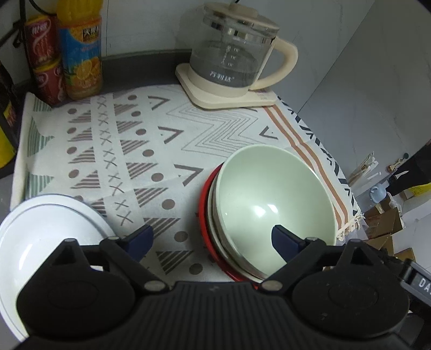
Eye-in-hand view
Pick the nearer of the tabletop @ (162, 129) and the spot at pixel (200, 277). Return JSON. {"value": "spot at pixel (200, 277)"}
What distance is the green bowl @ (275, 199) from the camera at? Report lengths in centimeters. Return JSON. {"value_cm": 25.4}
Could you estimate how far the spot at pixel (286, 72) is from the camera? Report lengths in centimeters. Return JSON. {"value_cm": 35.1}
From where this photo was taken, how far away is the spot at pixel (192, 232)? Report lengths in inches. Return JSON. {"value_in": 9.9}
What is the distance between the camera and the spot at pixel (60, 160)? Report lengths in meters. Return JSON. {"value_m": 0.240}
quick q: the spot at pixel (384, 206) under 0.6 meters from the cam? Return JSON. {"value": false}
